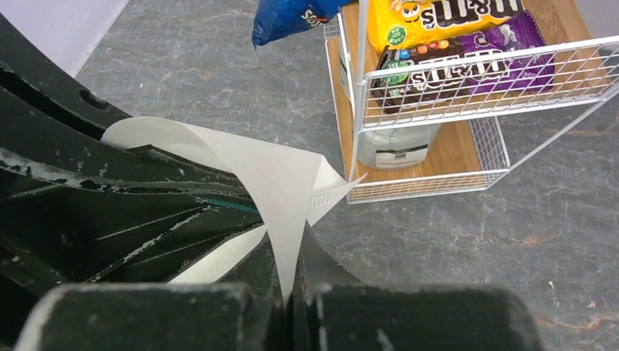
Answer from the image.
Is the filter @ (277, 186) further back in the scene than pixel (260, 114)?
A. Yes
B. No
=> B.
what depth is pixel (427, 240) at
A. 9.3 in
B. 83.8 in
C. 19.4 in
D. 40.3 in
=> C.
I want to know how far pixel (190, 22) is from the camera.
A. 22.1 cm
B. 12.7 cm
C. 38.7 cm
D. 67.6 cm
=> D.
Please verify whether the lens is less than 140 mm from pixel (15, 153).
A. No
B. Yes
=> B.
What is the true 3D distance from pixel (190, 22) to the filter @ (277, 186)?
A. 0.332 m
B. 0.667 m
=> B.
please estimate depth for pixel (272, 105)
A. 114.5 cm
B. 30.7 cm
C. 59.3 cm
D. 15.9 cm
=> C.
